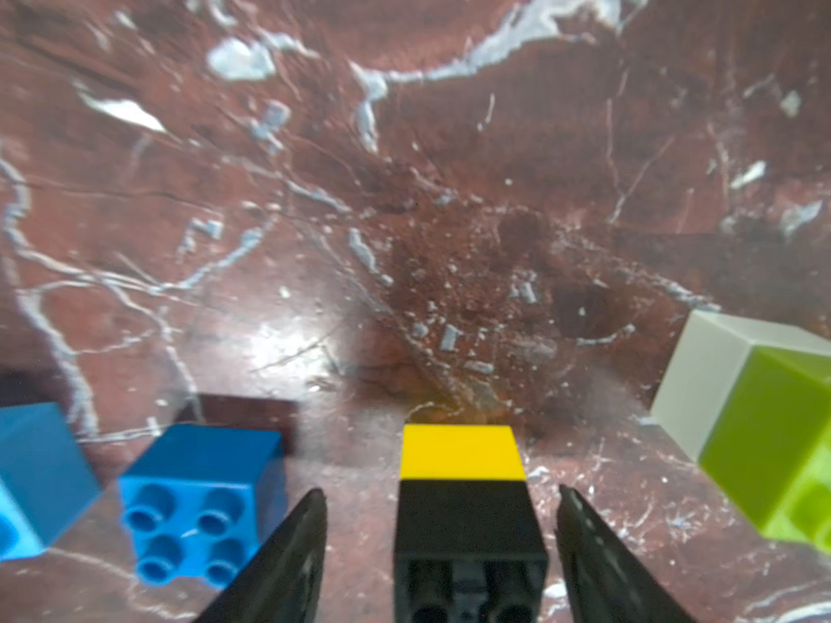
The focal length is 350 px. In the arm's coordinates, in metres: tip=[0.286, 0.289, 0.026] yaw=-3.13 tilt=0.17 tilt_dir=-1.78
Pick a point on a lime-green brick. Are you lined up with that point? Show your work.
Lime-green brick: pixel (824, 432)
Going straight down, the gripper lands at: (441, 464)
Error right in the image ~ 0.066 m
Error up in the image ~ 0.038 m
Image right, in the arm's axes = (cos(yaw), sin(yaw)) = (cos(-3.13), sin(-3.13)) = (-1.000, -0.012)
Image up, in the arm's axes = (-sin(yaw), cos(yaw)) = (0.012, -1.000)
Move = error right * image right + error up * image up = 0.066 * (-1.000, -0.012) + 0.038 * (0.012, -1.000) = (-0.066, -0.039) m
Target = tip + move = (0.286, 0.289) + (-0.066, -0.039) = (0.220, 0.250) m
Distance to move = sqrt((-0.066)**2 + (-0.039)**2) = 0.077 m
Lined up (within 0.02 m)? 0.077 >= 0.02, so no
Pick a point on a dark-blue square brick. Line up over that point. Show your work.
Dark-blue square brick: pixel (198, 501)
Going straight down, the gripper lands at: (441, 464)
Error right in the image ~ -0.062 m
Error up in the image ~ 0.007 m (as if seen from straight overhead; perspective puts the point's pixel below the landing spot)
Image right, in the arm's axes = (cos(yaw), sin(yaw)) = (cos(-3.13), sin(-3.13)) = (-1.000, -0.012)
Image up, in the arm's axes = (-sin(yaw), cos(yaw)) = (0.012, -1.000)
Move = error right * image right + error up * image up = -0.062 * (-1.000, -0.012) + 0.007 * (0.012, -1.000) = (0.062, -0.006) m
Target = tip + move = (0.286, 0.289) + (0.062, -0.006) = (0.348, 0.283) m
Distance to move = sqrt(0.062**2 + (-0.006)**2) = 0.062 m
Lined up before moving (within 0.02 m)? 0.062 >= 0.02, so no
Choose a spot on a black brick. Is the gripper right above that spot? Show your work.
Black brick: pixel (468, 518)
Going straight down, the gripper lands at: (441, 464)
Error right in the image ~ 0.004 m
Error up in the image ~ 0.015 m (as if seen from straight overhead; perspective puts the point's pixel below the landing spot)
Image right, in the arm's axes = (cos(yaw), sin(yaw)) = (cos(-3.13), sin(-3.13)) = (-1.000, -0.012)
Image up, in the arm's axes = (-sin(yaw), cos(yaw)) = (0.012, -1.000)
Move = error right * image right + error up * image up = 0.004 * (-1.000, -0.012) + 0.015 * (0.012, -1.000) = (-0.004, -0.015) m
Target = tip + move = (0.286, 0.289) + (-0.004, -0.015) = (0.282, 0.274) m
Distance to move = sqrt((-0.004)**2 + (-0.015)**2) = 0.016 m
Lined up (within 0.02 m)? 0.016 < 0.02, so yes
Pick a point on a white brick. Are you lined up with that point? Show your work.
White brick: pixel (706, 367)
Going straight down, the gripper lands at: (441, 464)
Error right in the image ~ 0.066 m
Error up in the image ~ 0.037 m
Image right, in the arm's axes = (cos(yaw), sin(yaw)) = (cos(-3.13), sin(-3.13)) = (-1.000, -0.012)
Image up, in the arm's axes = (-sin(yaw), cos(yaw)) = (0.012, -1.000)
Move = error right * image right + error up * image up = 0.066 * (-1.000, -0.012) + 0.037 * (0.012, -1.000) = (-0.066, -0.038) m
Target = tip + move = (0.286, 0.289) + (-0.066, -0.038) = (0.220, 0.251) m
Distance to move = sqrt((-0.066)**2 + (-0.038)**2) = 0.076 m
Lined up (within 0.02 m)? 0.076 >= 0.02, so no
